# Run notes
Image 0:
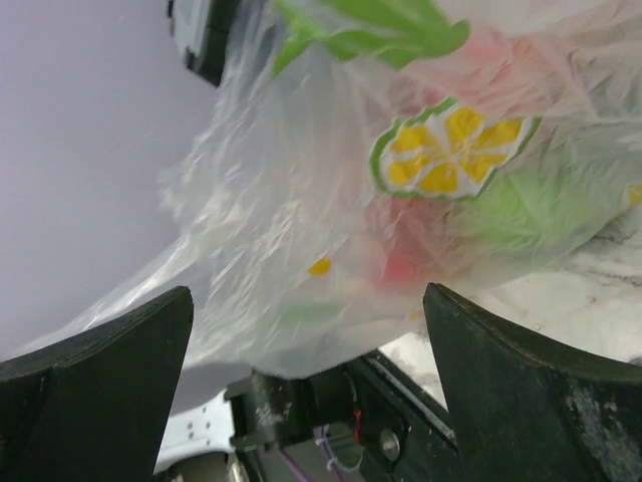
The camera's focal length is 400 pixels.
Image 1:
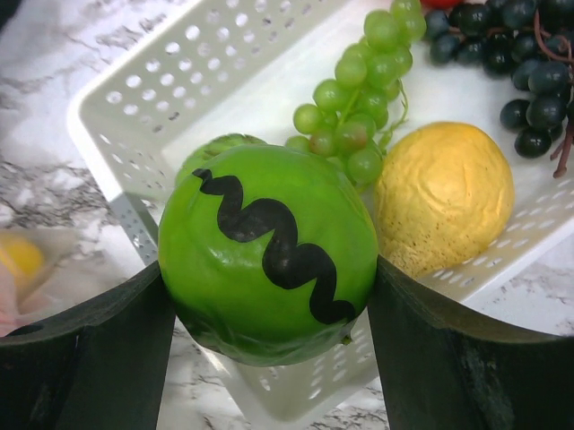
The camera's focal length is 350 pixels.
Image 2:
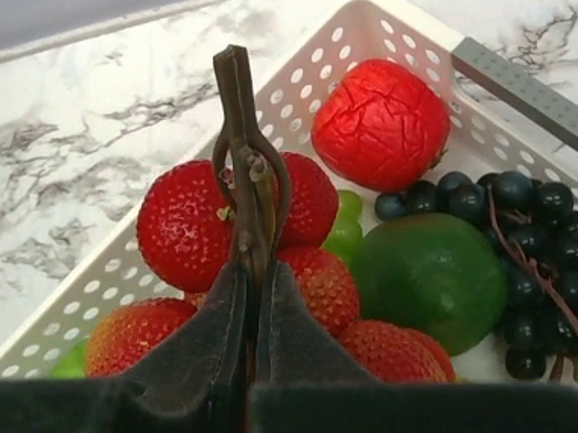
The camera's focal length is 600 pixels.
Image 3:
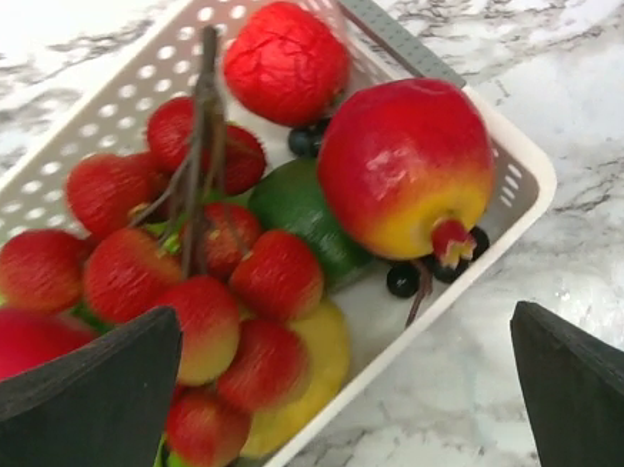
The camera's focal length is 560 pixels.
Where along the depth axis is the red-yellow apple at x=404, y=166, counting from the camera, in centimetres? roughly 21 centimetres
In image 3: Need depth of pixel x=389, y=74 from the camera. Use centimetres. roughly 30 centimetres
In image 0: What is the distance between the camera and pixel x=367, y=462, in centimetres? roughly 45 centimetres
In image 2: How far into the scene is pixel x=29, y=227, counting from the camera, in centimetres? roughly 41 centimetres
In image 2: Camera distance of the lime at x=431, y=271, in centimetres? roughly 24 centimetres
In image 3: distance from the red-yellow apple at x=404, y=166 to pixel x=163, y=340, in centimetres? roughly 11 centimetres
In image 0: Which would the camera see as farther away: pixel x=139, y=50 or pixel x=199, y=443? pixel x=139, y=50
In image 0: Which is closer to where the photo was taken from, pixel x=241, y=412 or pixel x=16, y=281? pixel x=241, y=412
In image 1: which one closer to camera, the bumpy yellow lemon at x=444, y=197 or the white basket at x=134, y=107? the bumpy yellow lemon
